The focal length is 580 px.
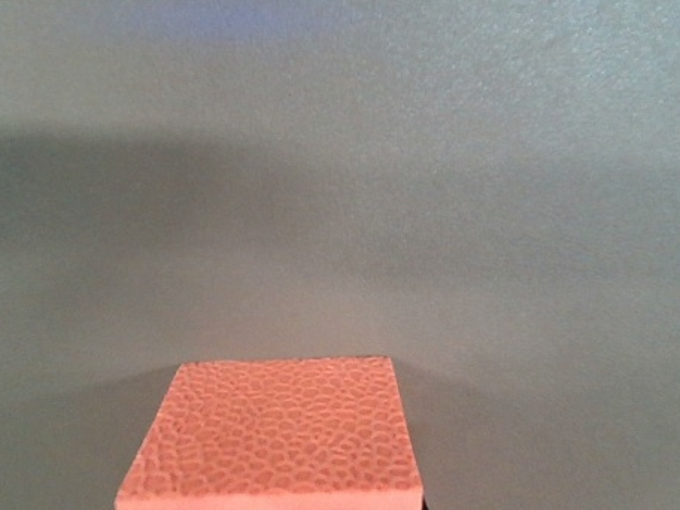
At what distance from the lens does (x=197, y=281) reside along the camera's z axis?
6.23 inches

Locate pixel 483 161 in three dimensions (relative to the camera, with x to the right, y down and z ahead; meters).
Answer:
(0.037, -0.024, 0.152)

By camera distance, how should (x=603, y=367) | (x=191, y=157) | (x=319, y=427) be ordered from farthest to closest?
(x=603, y=367)
(x=191, y=157)
(x=319, y=427)

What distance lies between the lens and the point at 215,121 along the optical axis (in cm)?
14.7

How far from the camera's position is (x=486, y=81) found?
146mm

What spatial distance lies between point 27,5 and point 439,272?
0.123 meters

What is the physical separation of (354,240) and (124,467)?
0.330 feet

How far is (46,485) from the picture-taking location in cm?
17.5

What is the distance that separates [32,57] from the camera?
141 millimetres

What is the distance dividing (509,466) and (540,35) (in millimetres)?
124

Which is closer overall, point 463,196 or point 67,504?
point 463,196

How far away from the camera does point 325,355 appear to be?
0.166 m

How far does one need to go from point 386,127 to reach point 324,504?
0.300 feet

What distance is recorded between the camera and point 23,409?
16.8 centimetres

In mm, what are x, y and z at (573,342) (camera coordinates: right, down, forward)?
(67, 25, 167)

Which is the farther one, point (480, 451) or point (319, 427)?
point (480, 451)

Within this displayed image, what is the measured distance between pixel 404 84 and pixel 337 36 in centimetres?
2.0

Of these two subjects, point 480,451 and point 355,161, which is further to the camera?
point 480,451

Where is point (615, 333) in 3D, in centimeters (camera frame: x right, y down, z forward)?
(7.9, 2.2, 16.6)

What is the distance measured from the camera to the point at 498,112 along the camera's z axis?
0.149 metres

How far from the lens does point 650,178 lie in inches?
6.08

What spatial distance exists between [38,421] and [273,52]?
0.418ft

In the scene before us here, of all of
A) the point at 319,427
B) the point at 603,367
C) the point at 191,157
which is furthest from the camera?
the point at 603,367
